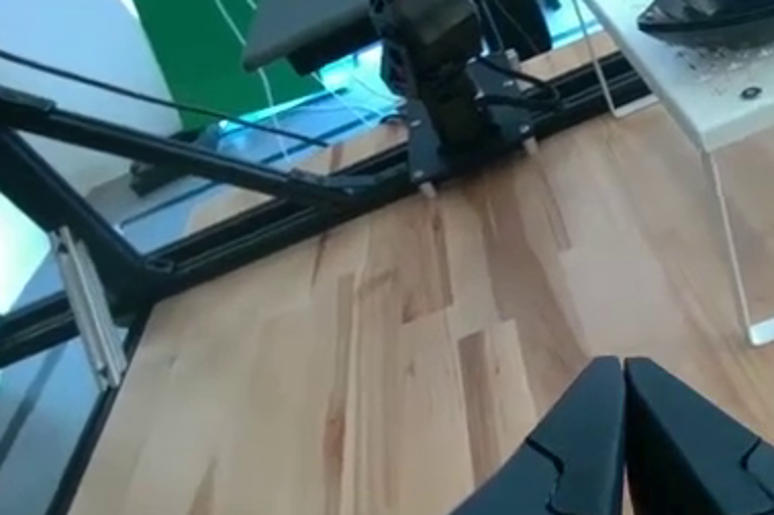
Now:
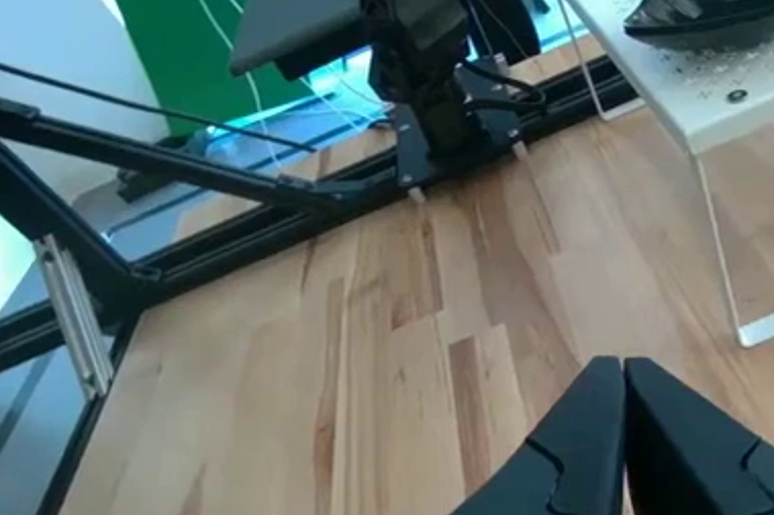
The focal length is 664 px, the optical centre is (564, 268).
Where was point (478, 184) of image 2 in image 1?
[489, 180]
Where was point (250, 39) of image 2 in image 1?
[262, 34]
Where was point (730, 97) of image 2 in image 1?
[744, 94]
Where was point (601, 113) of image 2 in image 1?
[613, 110]
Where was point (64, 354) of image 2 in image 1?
[78, 345]
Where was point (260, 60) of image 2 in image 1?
[272, 55]
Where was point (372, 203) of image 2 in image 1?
[383, 197]
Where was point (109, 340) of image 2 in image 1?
[122, 331]
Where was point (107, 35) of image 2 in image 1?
[121, 30]
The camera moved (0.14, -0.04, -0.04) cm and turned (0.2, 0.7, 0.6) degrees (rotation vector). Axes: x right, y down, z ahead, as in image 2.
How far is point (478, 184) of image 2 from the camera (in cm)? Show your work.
In image 1: (489, 180)
Lens distortion: small
With the camera's turn undone = (489, 180) rotated by (-0.2, -0.7, -0.6) degrees = (480, 183)
Disparity in x = 480 - 478 = 2 px, too small to triangulate
Estimated depth ~ 61.8 cm
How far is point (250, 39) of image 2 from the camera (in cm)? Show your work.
In image 1: (262, 34)
Lens distortion: small
With the camera's turn undone = (262, 34) rotated by (-0.2, -0.7, -0.6) degrees = (250, 39)
Disparity in x = 250 - 250 = 0 px, too small to triangulate
Estimated depth ~ 98.8 cm
